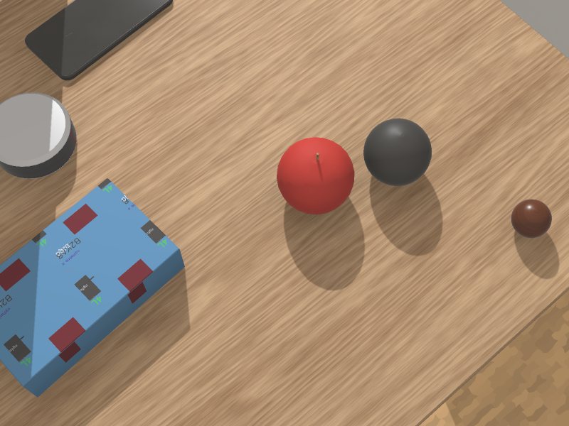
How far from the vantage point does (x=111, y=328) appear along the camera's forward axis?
2.401ft

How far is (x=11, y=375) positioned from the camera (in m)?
0.721

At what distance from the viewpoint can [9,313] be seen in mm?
696

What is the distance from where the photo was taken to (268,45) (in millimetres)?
874

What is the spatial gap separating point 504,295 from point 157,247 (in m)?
0.331

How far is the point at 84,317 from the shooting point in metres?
0.695

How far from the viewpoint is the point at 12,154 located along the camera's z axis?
775mm

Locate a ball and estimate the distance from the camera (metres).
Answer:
(397, 152), 0.750 metres

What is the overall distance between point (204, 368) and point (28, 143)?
0.923 ft

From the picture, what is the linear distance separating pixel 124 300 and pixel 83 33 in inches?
12.82

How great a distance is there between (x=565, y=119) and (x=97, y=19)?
517 mm

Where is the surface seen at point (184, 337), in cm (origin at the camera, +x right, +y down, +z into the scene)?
(-9.3, 11.6, 73.8)

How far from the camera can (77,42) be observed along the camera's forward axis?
0.863m

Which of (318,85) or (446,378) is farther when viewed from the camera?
(318,85)

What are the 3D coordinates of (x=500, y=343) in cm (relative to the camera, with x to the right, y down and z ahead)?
(20.1, 12.1, 74.0)

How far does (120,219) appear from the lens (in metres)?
0.734

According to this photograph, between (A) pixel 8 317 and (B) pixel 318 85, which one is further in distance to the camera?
(B) pixel 318 85

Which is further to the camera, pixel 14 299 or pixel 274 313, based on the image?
pixel 274 313
